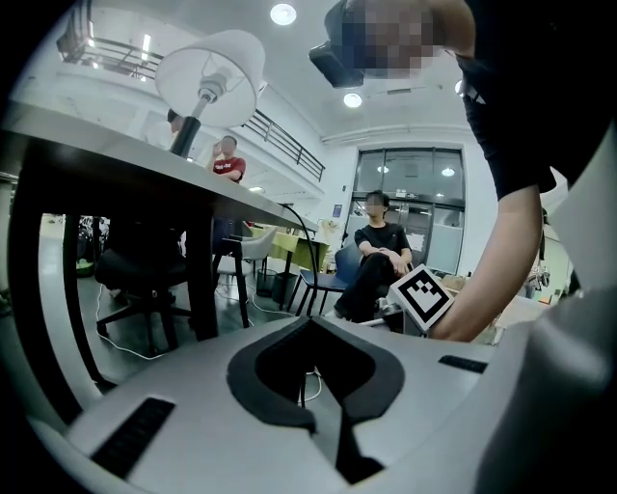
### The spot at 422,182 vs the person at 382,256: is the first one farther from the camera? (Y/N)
Y

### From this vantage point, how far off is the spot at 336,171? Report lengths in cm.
I'd estimate 476.7 centimeters.

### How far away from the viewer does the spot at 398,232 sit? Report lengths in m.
It's about 1.092 meters away.

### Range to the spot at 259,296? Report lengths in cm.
It's roughly 151.0 centimeters from the lens.

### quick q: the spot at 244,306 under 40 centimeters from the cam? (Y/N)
N

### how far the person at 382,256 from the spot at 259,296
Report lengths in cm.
It's about 131.8 centimeters.

